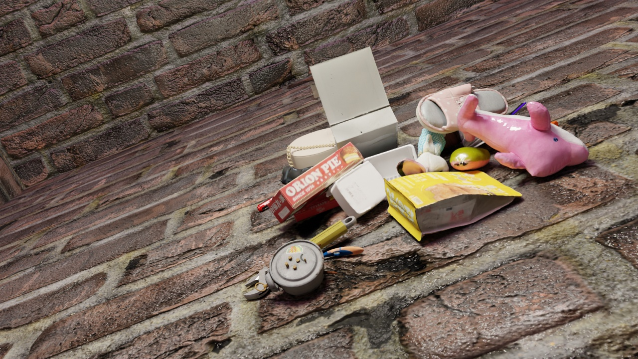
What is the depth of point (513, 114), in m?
1.04
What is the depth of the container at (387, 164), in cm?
113.8
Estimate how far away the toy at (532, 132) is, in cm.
93.2
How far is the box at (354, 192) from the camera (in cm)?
107.0
